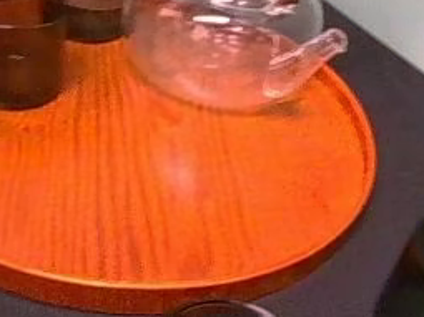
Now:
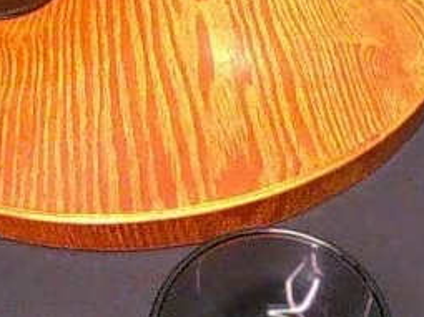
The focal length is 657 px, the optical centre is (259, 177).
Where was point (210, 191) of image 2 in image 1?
[171, 273]
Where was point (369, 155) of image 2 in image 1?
[297, 266]
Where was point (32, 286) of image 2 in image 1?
out of view
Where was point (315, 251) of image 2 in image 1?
out of view
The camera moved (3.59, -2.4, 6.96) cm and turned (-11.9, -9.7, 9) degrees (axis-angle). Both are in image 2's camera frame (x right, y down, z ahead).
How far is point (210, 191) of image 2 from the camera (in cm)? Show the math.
Match in image 1: (171, 273)
Lens distortion: small
With the camera's turn undone = (171, 273) rotated by (11.9, 9.7, -9) degrees = (288, 140)
Disparity in x = 288 - 210 = 78 px
Pixels from centre = 288 - 259 = 29 px
Depth = (focal length * move right - pixels from centre * move ahead) / disparity = (657 * 3.59 - 29 * 6.96) / 78 = (2358.63 - 201.84) / 78 = 2156.79 / 78 = 27.7 cm
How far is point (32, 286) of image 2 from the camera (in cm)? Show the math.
Match in image 1: out of view, so can't triangulate
Estimated depth ≈ 24.8 cm
